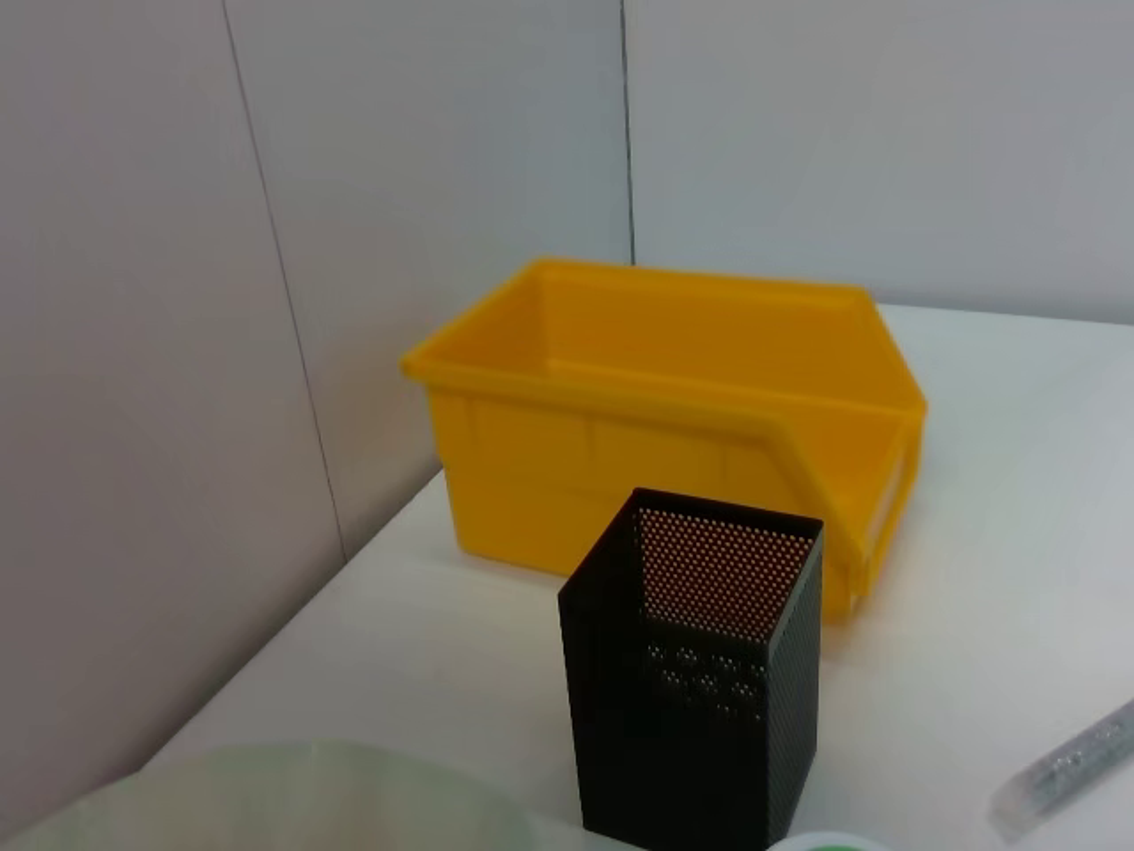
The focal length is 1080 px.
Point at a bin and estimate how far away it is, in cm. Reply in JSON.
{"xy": [674, 428], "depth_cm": 45.6}
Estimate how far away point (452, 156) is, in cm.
62.7
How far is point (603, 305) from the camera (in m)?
0.59
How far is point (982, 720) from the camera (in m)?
0.44
